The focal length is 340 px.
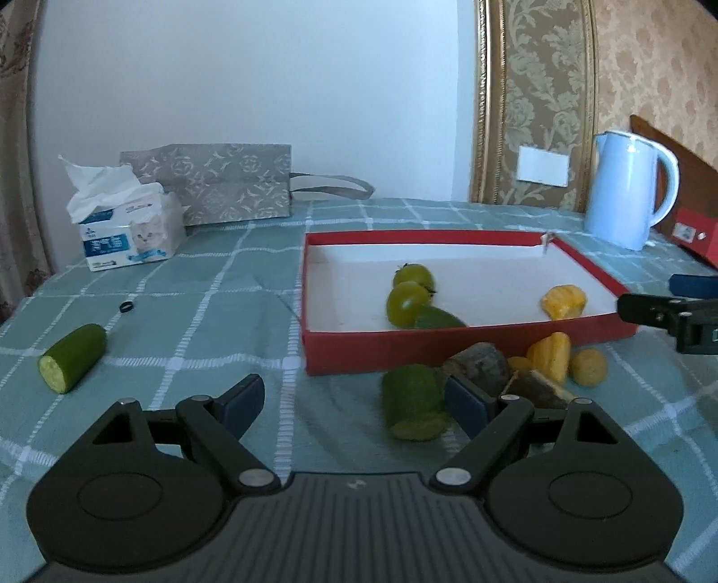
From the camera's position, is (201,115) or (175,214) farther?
(201,115)

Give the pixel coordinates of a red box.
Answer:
(694,232)

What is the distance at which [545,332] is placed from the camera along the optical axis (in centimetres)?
21.7

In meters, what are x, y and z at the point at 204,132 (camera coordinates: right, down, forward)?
(-0.374, -0.408, 0.694)

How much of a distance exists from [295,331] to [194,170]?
36.4 centimetres

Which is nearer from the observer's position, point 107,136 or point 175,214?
point 175,214

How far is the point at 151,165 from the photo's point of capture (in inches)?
16.88

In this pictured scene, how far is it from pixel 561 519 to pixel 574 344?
0.240 m

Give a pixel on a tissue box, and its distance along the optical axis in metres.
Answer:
[127, 228], 0.343 metres

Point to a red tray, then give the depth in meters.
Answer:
(448, 343), 0.211 meters

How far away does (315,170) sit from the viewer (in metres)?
0.781

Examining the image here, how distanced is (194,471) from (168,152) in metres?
0.540

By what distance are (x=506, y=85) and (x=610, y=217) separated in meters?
0.401

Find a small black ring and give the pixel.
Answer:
(127, 306)

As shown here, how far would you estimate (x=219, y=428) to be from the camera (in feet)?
0.254

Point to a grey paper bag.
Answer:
(214, 180)

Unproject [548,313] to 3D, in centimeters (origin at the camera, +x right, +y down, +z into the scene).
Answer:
(18.2, 1.4, 28.3)

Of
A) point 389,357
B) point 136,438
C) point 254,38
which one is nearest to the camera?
point 136,438

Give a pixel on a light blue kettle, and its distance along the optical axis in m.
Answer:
[626,194], 0.482 m

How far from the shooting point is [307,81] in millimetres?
673

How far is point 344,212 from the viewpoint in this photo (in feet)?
1.833

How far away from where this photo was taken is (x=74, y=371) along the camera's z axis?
0.176 m

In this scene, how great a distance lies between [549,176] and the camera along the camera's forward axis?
757mm
